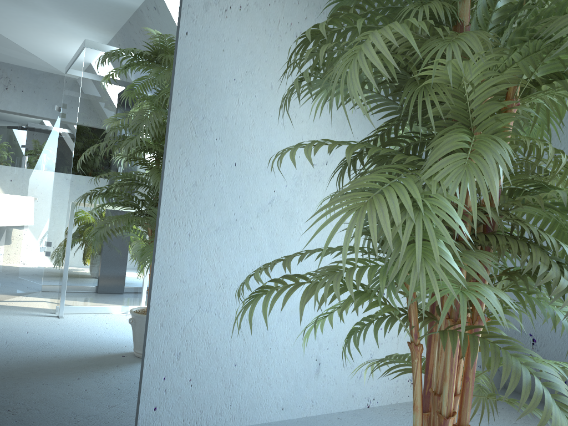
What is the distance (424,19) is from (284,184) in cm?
107

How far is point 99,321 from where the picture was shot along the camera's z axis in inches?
69.0

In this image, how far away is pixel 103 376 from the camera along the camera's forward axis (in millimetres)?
1766

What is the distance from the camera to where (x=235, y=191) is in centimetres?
200

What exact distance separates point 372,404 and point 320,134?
4.41ft

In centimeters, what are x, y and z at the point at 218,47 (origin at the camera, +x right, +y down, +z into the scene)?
(-26, -65, 194)

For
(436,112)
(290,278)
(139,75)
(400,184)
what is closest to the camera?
(400,184)

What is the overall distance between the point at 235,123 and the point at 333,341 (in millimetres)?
1092

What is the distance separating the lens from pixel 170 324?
1.87 meters

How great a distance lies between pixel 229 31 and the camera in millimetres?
1958

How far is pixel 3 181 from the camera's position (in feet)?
5.18

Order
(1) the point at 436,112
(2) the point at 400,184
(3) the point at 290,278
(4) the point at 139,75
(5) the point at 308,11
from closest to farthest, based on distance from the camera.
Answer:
1. (2) the point at 400,184
2. (1) the point at 436,112
3. (3) the point at 290,278
4. (4) the point at 139,75
5. (5) the point at 308,11

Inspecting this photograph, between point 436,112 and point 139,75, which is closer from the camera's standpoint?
point 436,112

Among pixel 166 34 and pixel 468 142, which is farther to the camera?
pixel 166 34

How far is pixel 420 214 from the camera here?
0.78m

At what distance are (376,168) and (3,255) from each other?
1.29 meters

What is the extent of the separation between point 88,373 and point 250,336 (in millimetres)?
638

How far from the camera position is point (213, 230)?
1.95 m

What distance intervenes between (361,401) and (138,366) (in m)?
1.13

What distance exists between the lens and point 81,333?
1722 millimetres

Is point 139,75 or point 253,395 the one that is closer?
point 139,75

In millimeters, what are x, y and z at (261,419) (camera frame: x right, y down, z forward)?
(-96, 880, 2100)

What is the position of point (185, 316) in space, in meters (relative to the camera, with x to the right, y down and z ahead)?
(-0.38, 0.40, 1.90)
